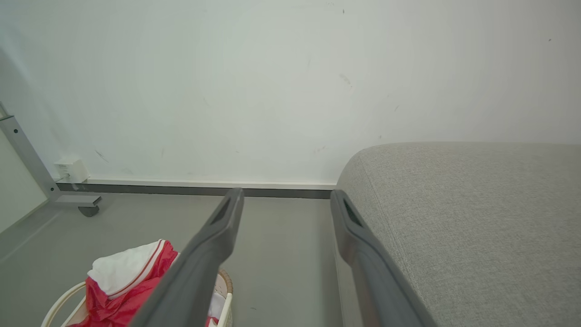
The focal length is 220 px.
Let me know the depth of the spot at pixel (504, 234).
22.9 cm
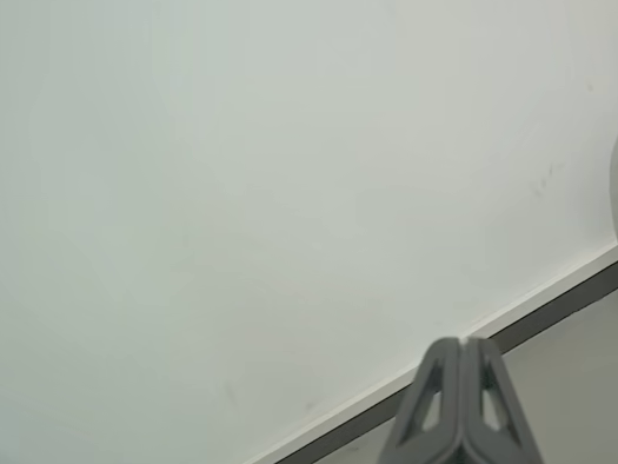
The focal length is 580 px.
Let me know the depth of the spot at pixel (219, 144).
75.2 cm
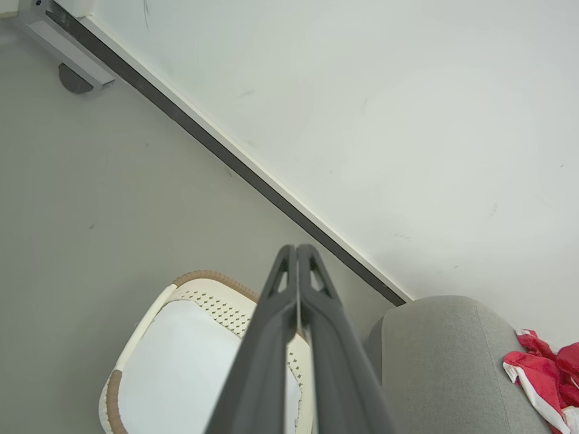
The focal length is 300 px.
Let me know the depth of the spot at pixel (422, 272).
91.7 cm
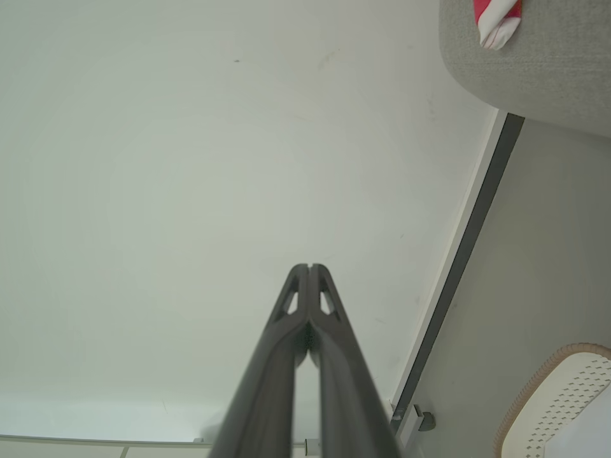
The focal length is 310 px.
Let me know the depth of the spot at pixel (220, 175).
67.9 cm
